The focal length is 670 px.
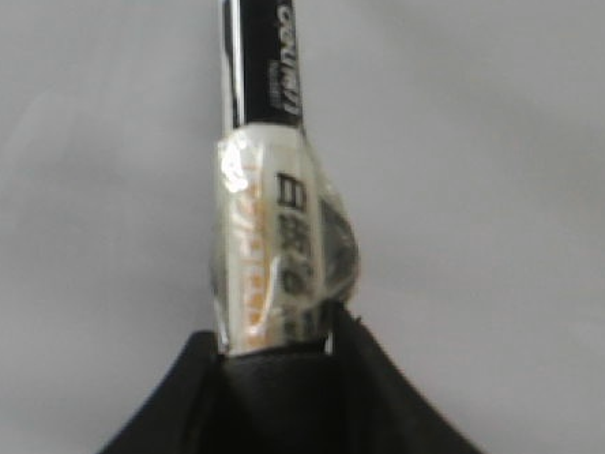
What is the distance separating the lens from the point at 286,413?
9.4cm

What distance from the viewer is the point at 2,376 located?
25.4 cm

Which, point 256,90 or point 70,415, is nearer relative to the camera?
point 256,90

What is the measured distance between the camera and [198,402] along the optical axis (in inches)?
3.51

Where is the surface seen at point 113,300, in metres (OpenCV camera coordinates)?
(-0.063, 0.025, 0.223)

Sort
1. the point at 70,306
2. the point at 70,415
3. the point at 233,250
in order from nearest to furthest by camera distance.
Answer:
the point at 233,250, the point at 70,306, the point at 70,415

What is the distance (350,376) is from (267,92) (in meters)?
0.05

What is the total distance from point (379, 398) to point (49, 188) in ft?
0.52

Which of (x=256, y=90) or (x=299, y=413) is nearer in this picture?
(x=299, y=413)

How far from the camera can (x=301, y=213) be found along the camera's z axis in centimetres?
11.5

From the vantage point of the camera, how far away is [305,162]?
0.390 ft

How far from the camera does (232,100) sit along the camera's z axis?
0.12 meters

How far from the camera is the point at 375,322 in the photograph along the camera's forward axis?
0.21 meters

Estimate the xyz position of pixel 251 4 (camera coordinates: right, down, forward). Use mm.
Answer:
(-10, -41, 123)

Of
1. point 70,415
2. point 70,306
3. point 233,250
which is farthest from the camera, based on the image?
point 70,415

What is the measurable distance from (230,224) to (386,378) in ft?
0.12

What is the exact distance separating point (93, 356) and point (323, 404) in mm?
169

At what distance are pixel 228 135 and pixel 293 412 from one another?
0.05 metres

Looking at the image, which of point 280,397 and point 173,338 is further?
point 173,338

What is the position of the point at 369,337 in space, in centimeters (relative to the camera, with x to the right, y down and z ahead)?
(1.0, 1.7, 10.5)

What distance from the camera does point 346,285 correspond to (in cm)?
12.0

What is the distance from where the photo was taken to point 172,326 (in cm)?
22.4

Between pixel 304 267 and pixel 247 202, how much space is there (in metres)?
0.01
